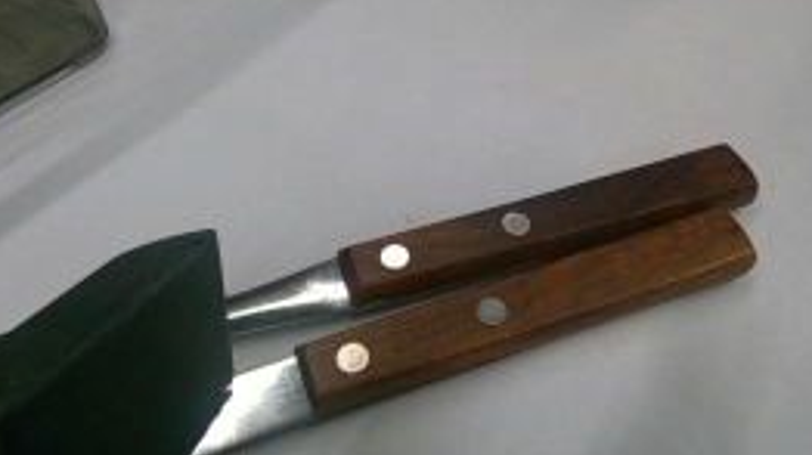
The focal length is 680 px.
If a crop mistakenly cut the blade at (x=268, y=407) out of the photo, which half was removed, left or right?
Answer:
left
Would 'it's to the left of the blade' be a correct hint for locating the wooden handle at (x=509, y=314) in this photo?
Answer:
no
